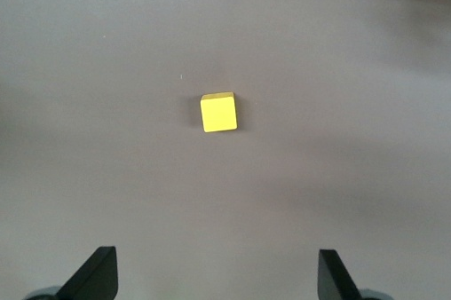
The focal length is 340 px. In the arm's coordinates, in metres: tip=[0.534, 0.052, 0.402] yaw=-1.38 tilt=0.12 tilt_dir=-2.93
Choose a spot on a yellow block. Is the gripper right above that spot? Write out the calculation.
Yellow block: pixel (218, 105)
Where the gripper would land: (232, 116)
Gap right in the picture: about -0.020 m
Gap up in the picture: about 0.016 m
Picture right, in the arm's axes = (cos(yaw), sin(yaw)) = (cos(-1.38), sin(-1.38)) = (0.190, -0.982)
Picture up, in the arm's axes = (-sin(yaw), cos(yaw)) = (0.982, 0.190)
Move = gap right * picture right + gap up * picture up = -0.020 * (0.190, -0.982) + 0.016 * (0.982, 0.190) = (0.012, 0.023) m
Target = tip + move = (0.534, 0.052) + (0.012, 0.023) = (0.546, 0.075) m
Distance to move = sqrt(0.012^2 + 0.023^2) = 0.026 m
Lined up (within 0.02 m)? 0.026 >= 0.02, so no
